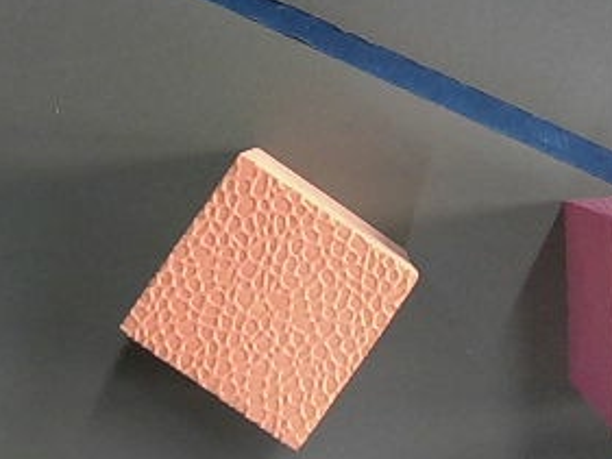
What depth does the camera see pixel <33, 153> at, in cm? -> ~33.4 centimeters
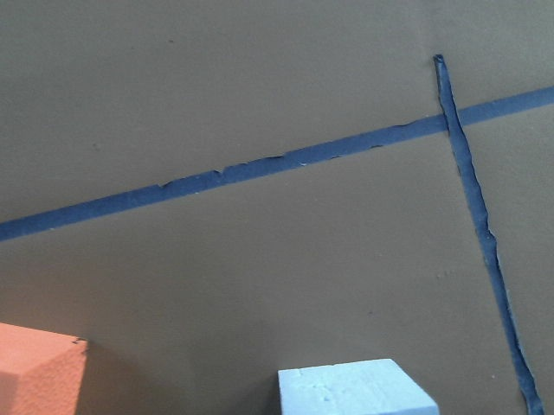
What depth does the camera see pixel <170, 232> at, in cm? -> ~21.6 centimeters
